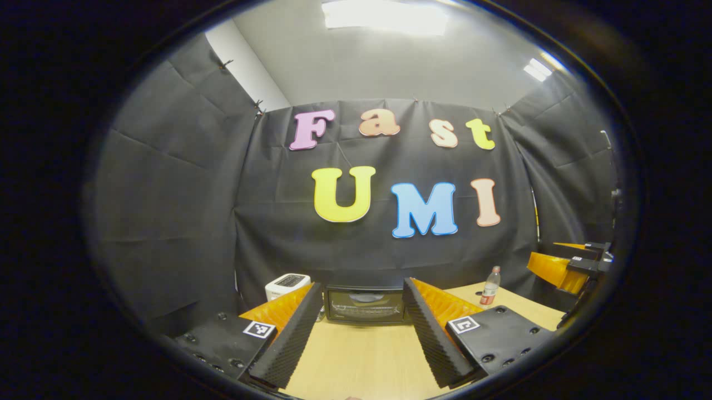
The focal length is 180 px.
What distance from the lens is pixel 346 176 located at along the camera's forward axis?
982 millimetres

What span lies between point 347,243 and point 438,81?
2.55m

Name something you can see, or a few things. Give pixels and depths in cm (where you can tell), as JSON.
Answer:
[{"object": "closed oven", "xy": [364, 305], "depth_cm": 54.1}, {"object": "table", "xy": [361, 361]}]

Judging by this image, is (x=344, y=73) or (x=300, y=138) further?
(x=344, y=73)

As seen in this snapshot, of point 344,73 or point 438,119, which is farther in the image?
point 344,73

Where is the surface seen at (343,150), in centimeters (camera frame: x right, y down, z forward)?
(-8.2, -36.6, 102.1)

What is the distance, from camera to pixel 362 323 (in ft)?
1.73

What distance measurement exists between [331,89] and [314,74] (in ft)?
1.36

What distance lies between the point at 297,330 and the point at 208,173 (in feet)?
3.41

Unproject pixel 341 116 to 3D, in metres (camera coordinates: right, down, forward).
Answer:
(-0.105, -0.683, 1.090)

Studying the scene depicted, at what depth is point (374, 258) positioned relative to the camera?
892 millimetres

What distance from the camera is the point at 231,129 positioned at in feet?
2.85

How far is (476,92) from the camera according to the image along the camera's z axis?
1613 millimetres

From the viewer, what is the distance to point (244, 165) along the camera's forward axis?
100.4 centimetres

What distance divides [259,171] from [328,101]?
2.572 feet

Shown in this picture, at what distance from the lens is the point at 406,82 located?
1845mm

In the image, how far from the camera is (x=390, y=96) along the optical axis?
7.130 ft

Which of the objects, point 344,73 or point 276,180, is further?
point 344,73
